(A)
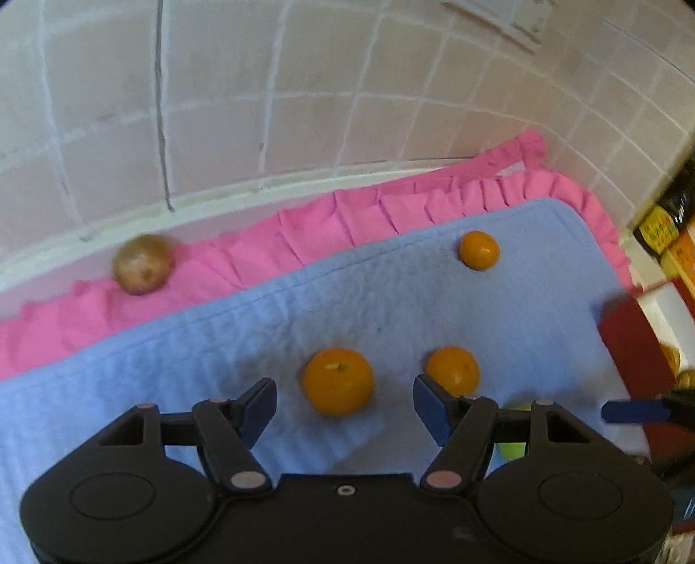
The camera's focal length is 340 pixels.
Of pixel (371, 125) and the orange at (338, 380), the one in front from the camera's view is the orange at (338, 380).
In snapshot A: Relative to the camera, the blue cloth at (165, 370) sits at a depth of 17.3cm.
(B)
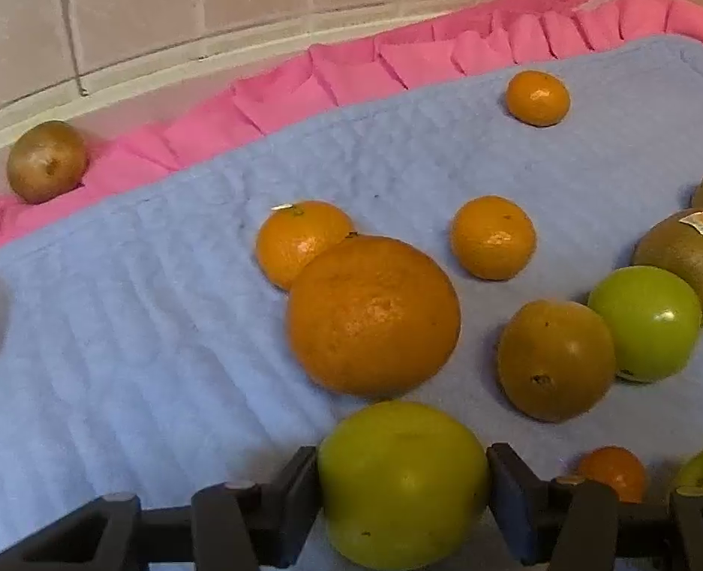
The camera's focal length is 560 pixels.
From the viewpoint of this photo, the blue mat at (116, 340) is 20.2cm away.
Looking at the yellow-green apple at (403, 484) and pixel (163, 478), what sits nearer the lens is the yellow-green apple at (403, 484).
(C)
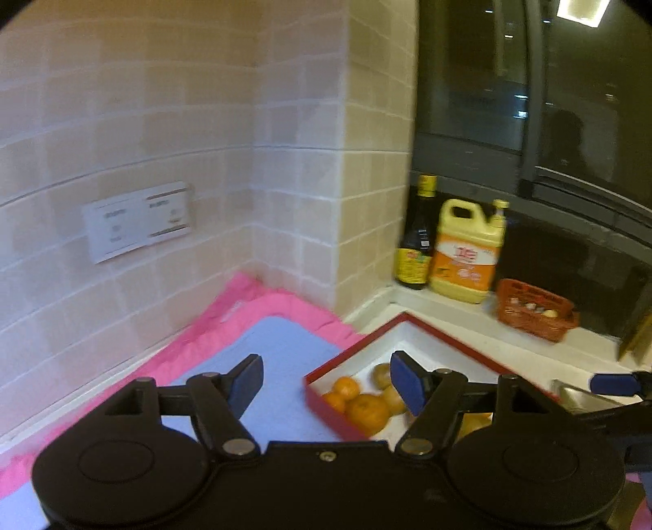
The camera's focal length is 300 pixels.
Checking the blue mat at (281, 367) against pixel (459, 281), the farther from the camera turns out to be pixel (459, 281).
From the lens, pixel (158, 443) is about 5.5cm away.
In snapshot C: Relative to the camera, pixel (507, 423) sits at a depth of 6.1cm.
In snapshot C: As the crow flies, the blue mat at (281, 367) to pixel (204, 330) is 15.9cm.
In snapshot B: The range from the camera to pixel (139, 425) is 18.0cm.
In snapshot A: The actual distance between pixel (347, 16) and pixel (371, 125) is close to 10.8cm.
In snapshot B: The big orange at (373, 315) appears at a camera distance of 16.9cm.
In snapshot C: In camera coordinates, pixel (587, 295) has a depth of 53.1cm.
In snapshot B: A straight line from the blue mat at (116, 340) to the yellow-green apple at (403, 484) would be 13.1cm long.
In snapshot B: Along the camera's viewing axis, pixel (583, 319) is 18.3cm out.
